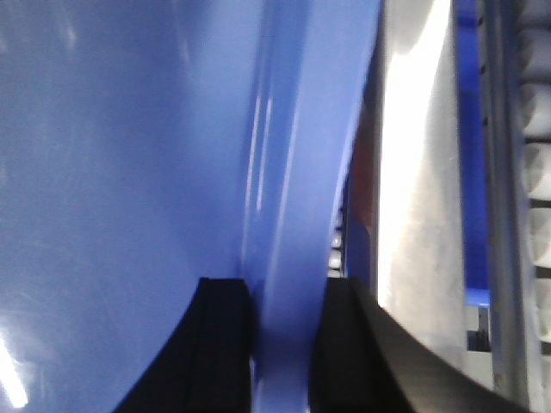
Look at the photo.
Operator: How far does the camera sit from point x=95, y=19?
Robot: 0.190 m
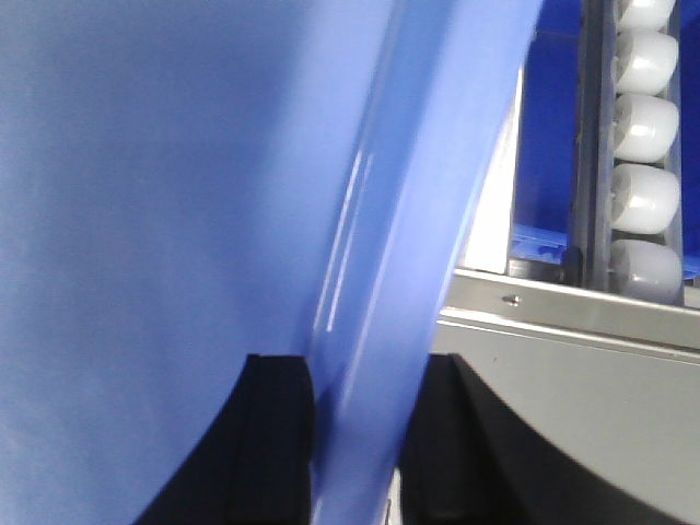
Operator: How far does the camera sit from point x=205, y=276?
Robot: 0.176 m
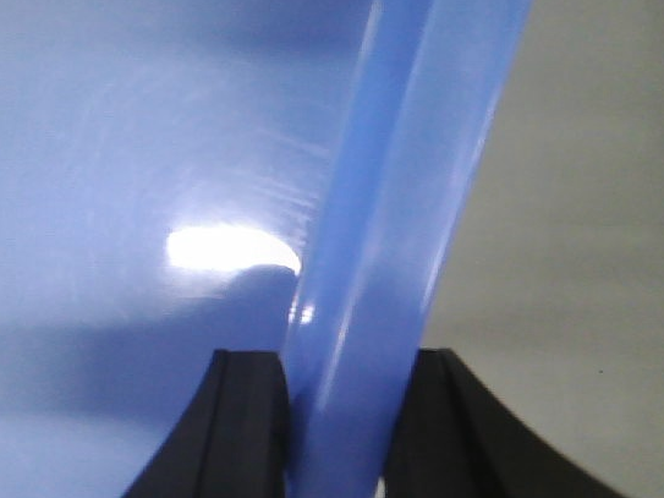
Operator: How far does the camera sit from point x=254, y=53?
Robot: 0.148 m
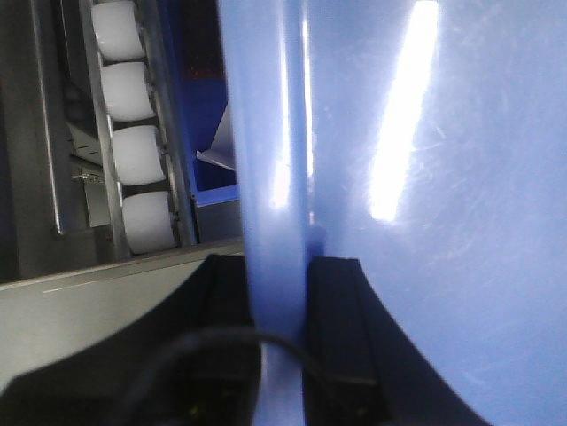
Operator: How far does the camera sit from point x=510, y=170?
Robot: 0.139 m
